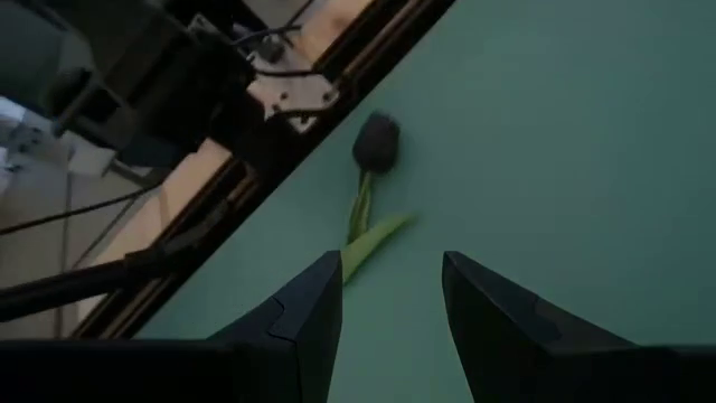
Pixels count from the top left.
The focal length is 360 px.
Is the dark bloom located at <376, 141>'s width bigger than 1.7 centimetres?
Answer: yes
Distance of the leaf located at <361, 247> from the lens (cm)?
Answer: It's 25.9 centimetres away.
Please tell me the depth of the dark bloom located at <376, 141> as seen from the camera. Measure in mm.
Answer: 274 millimetres from the camera.
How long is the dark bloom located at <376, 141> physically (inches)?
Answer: My estimate is 1.8 inches.
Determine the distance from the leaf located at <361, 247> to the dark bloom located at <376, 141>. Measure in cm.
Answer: approx 8.0 centimetres
